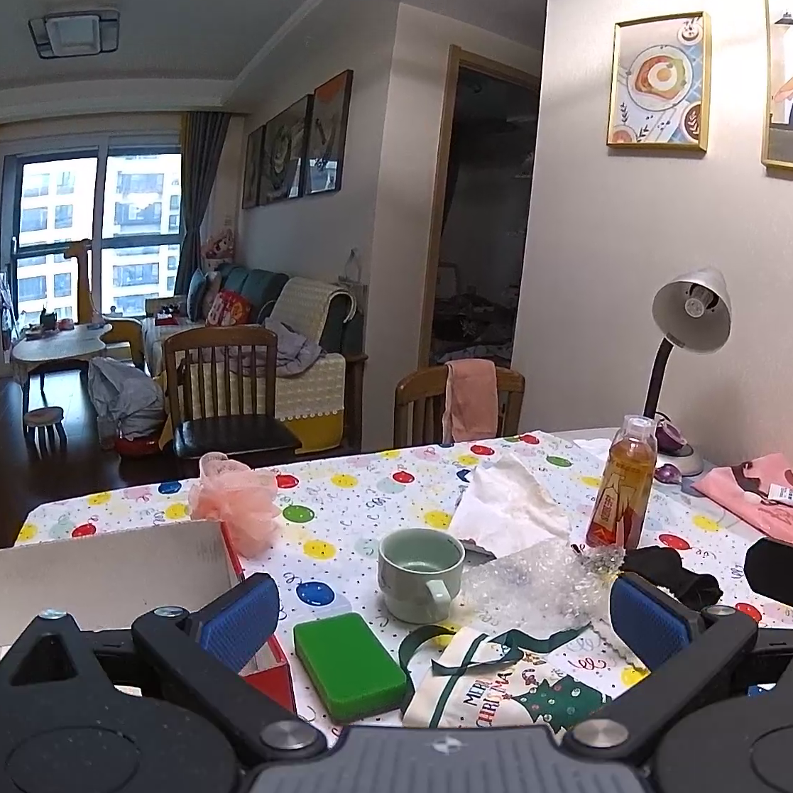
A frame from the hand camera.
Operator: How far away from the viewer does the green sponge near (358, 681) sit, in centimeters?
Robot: Its depth is about 40.0 centimeters.
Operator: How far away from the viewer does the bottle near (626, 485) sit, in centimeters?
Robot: Its depth is about 62.7 centimeters.
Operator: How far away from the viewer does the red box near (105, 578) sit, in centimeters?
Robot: Its depth is about 41.5 centimeters.
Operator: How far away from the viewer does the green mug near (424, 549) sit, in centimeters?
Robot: Its depth is about 55.5 centimeters.
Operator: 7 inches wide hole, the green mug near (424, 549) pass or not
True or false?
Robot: True
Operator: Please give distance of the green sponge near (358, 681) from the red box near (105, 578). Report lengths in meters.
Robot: About 0.256 meters.
